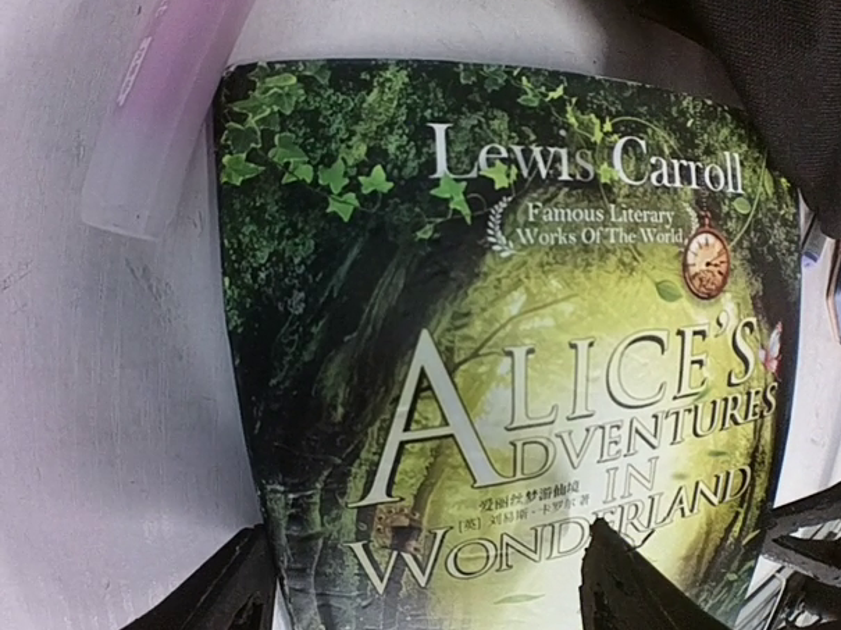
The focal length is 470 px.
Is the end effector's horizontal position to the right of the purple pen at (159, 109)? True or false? True.
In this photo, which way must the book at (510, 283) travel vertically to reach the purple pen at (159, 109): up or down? Up.
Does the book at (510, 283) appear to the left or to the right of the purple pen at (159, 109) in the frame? Right.
